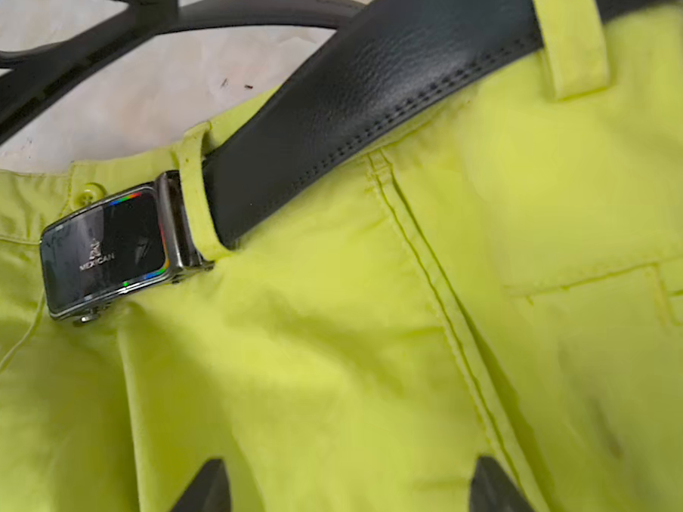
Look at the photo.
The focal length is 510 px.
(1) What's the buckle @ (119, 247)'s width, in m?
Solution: It's about 0.038m across.
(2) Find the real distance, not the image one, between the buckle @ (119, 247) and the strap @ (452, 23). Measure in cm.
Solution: Somewhere around 14.4cm.
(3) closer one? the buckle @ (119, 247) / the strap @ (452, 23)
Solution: The strap is closer.
